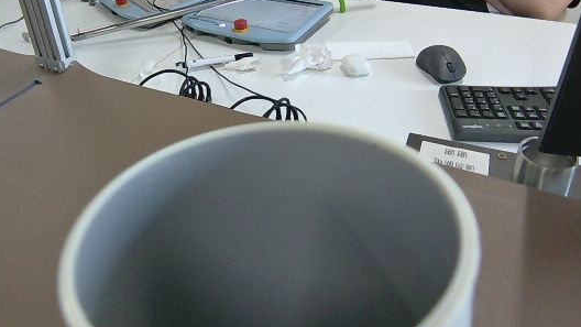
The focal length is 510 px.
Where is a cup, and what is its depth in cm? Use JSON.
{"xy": [269, 238], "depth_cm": 15.0}
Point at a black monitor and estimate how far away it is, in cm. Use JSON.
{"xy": [563, 137], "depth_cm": 51.0}
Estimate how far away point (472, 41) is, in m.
1.031
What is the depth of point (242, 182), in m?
0.144
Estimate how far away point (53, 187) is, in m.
0.591
